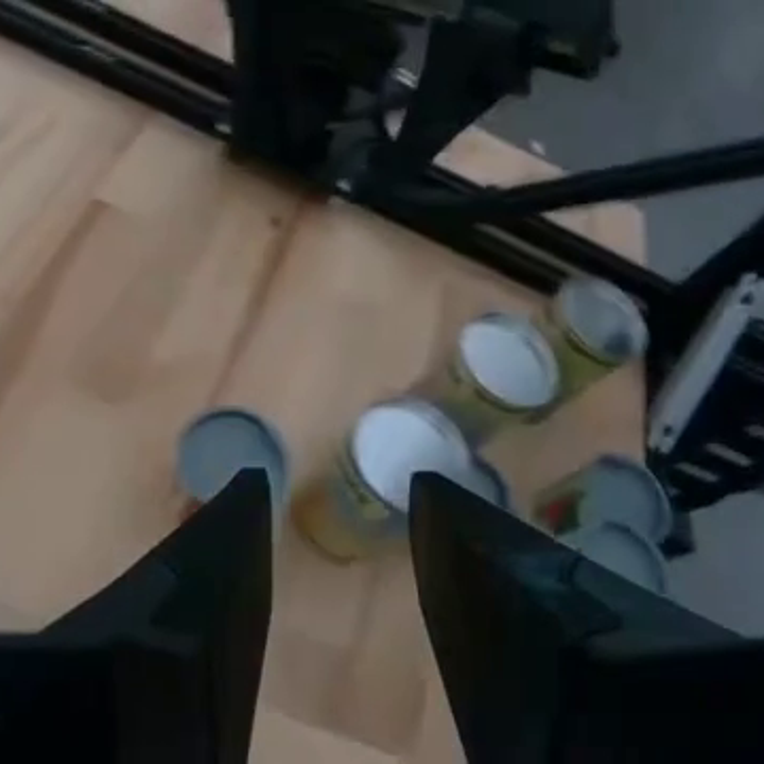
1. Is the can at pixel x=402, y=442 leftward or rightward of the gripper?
right
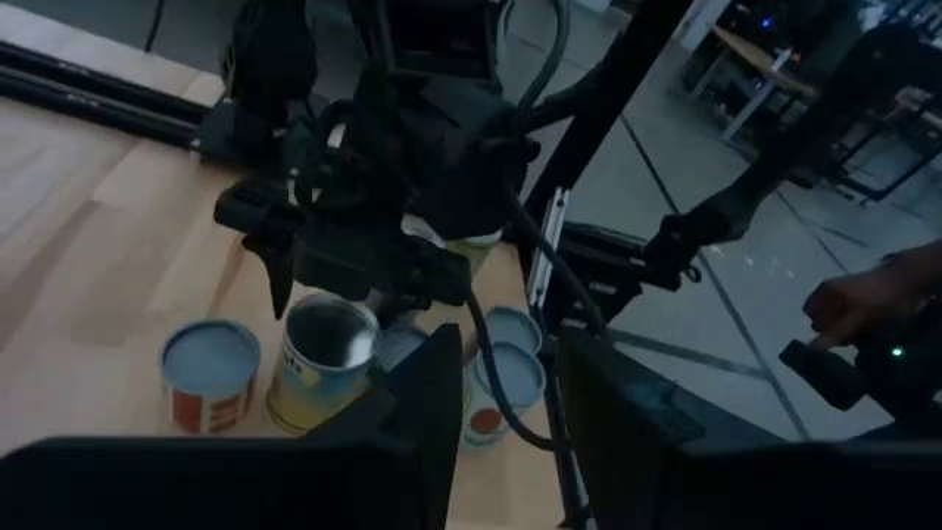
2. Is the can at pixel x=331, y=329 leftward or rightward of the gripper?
left
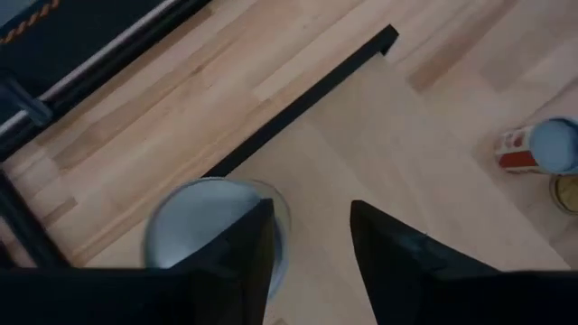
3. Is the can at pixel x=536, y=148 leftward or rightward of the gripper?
right
